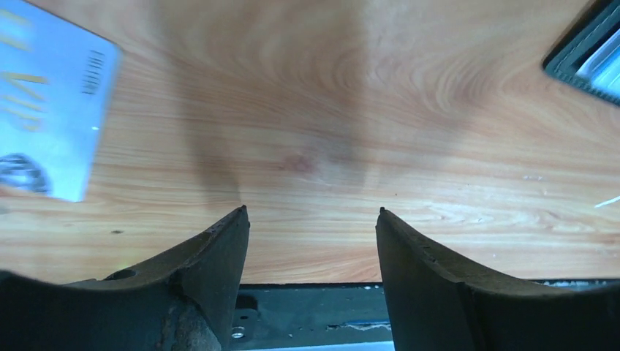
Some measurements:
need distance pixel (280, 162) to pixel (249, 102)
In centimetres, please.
3.4 centimetres

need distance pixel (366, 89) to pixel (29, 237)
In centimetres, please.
18.1 centimetres

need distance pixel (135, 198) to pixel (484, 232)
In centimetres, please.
20.8 centimetres

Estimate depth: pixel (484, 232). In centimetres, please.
20.9 centimetres

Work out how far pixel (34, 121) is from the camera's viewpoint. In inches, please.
4.5 inches

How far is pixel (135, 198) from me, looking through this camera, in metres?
0.148 metres

